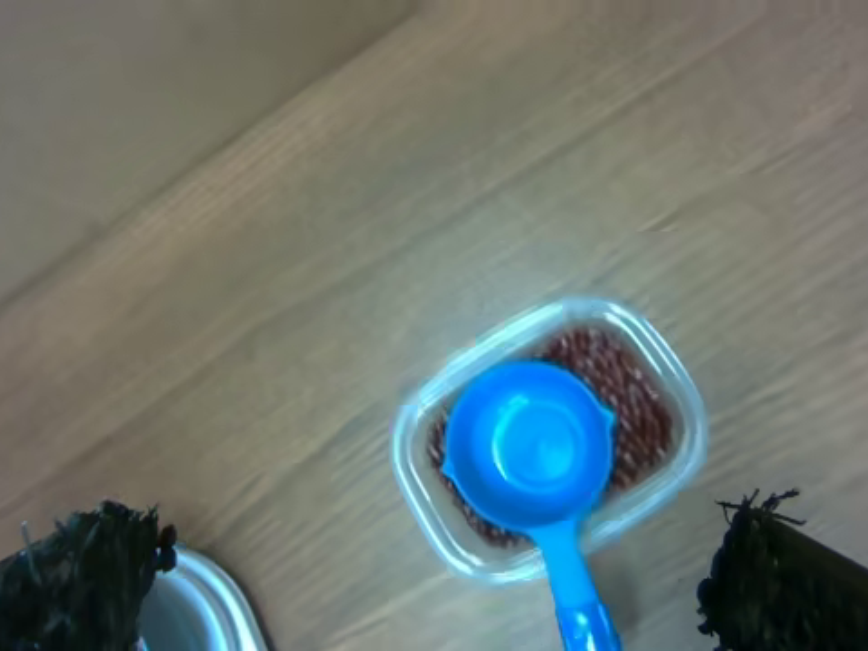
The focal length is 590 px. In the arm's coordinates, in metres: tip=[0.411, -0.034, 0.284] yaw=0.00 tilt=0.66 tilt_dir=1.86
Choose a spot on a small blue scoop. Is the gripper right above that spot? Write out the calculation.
Small blue scoop: pixel (528, 424)
Spot straight below the gripper: (536, 471)
Gap right in the picture ≈ -0.004 m
Gap up in the picture ≈ 0.026 m
Picture right, in the arm's axes = (cos(yaw), sin(yaw)) = (cos(0.00), sin(0.00)) = (1.000, 0.000)
Picture up, in the arm's axes = (-sin(yaw), cos(yaw)) = (0.000, 1.000)
Move = gap right · picture right + gap up · picture up = -0.004 · (1.000, 0.000) + 0.026 · (0.000, 1.000) = (-0.004, 0.026) m
New position = tip + move = (0.411, -0.034) + (-0.004, 0.026) = (0.407, -0.008) m
Length of the move = √((-0.004)² + 0.026²) = 0.026 m
Lined up (within 0.02 m)? 0.026 ≥ 0.02, so no
